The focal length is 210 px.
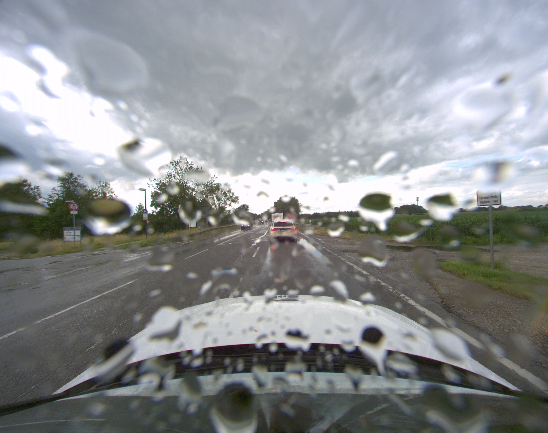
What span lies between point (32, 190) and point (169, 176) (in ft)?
88.1

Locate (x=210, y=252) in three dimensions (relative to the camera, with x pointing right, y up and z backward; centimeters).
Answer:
(-313, -172, -1027)

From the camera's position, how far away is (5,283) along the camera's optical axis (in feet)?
21.6

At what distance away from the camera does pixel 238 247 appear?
11353 mm

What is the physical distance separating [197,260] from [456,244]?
15.7 m

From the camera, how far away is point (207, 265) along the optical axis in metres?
7.02

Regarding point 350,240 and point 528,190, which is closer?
point 528,190

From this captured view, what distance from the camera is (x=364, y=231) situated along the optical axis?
82.2ft

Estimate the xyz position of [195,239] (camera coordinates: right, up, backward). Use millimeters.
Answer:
(-7324, -2137, -19727)

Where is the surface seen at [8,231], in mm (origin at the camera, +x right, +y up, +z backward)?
(-43952, -2396, -35610)

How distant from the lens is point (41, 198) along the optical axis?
38.5 meters

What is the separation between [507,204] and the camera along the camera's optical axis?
5.07m

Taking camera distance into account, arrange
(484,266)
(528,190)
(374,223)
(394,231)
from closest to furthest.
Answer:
(528,190) → (484,266) → (394,231) → (374,223)

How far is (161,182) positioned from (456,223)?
3593cm

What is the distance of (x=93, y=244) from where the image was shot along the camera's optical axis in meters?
19.1

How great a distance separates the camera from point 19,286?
19.8 feet

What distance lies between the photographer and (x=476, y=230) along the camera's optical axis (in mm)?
14813

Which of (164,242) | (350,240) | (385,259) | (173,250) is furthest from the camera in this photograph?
(164,242)

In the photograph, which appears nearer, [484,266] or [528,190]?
[528,190]

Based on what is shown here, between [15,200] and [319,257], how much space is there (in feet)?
177

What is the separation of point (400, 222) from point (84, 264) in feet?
72.4

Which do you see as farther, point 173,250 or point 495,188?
point 173,250

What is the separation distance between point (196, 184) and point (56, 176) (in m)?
21.1
